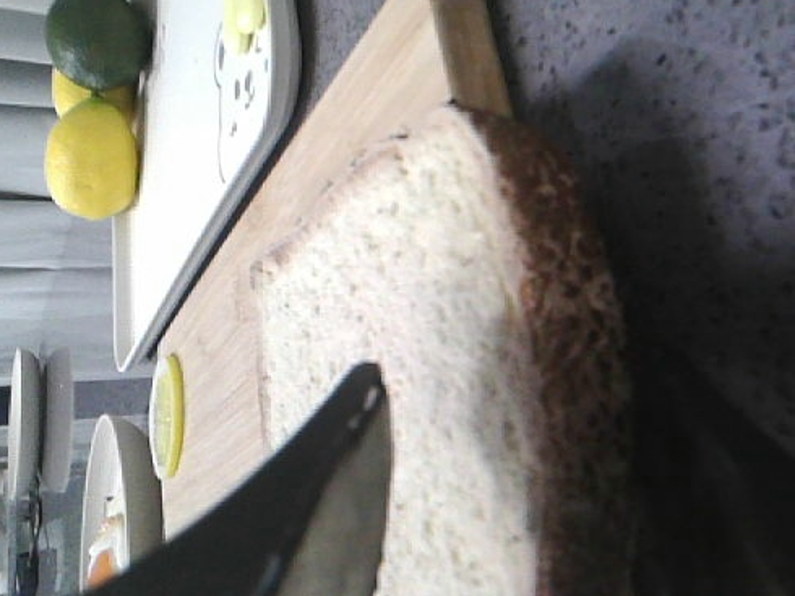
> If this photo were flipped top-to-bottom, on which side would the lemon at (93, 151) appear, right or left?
Left
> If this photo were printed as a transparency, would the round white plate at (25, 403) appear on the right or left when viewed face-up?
Left
